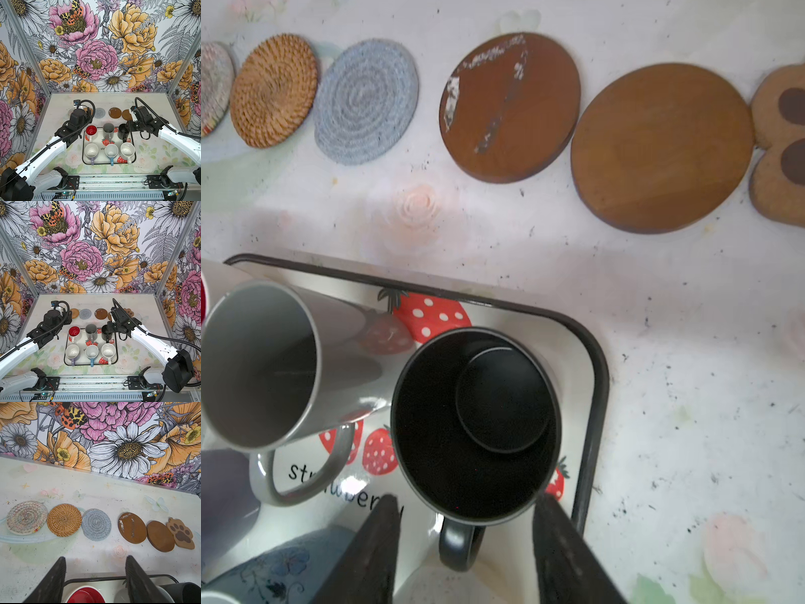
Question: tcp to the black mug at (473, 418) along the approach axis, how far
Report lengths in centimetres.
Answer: 12.3 centimeters ahead.

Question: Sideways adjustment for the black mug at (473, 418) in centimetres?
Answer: About 0.8 centimeters to the right.

